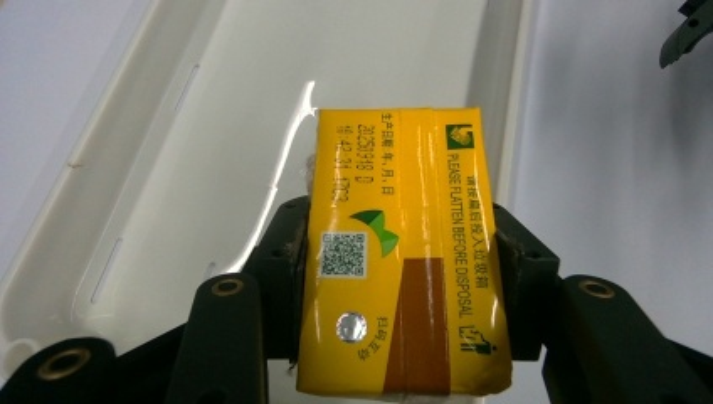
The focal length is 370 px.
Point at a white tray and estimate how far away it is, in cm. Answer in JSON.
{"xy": [184, 170], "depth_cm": 20.9}
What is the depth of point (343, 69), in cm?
22.6
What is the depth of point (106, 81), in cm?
23.2
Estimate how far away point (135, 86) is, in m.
0.20
